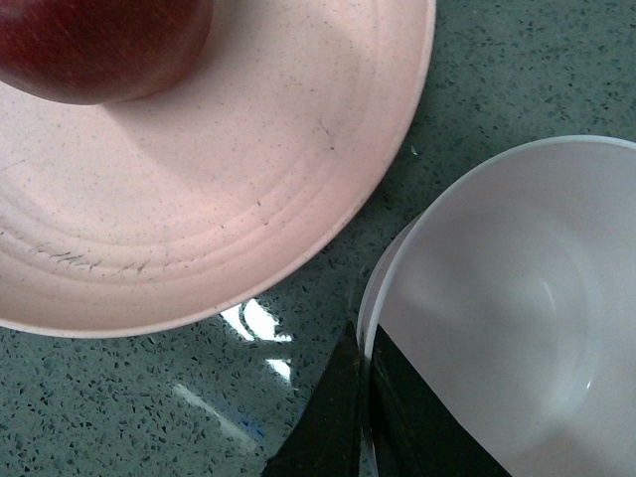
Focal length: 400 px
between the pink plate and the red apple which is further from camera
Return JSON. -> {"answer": "pink plate"}
